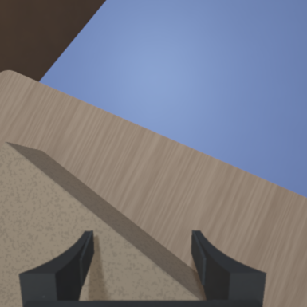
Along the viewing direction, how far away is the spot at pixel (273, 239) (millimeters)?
Depth: 178 millimeters.
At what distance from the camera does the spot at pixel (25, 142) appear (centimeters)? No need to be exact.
Estimated at 21 centimeters.
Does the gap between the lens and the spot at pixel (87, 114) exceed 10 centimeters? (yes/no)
Yes
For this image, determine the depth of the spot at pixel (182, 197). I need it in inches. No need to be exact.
About 7 inches.
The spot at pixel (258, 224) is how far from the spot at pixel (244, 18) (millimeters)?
Straight line: 185 millimeters.
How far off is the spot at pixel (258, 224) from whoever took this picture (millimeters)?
That's 180 millimeters.
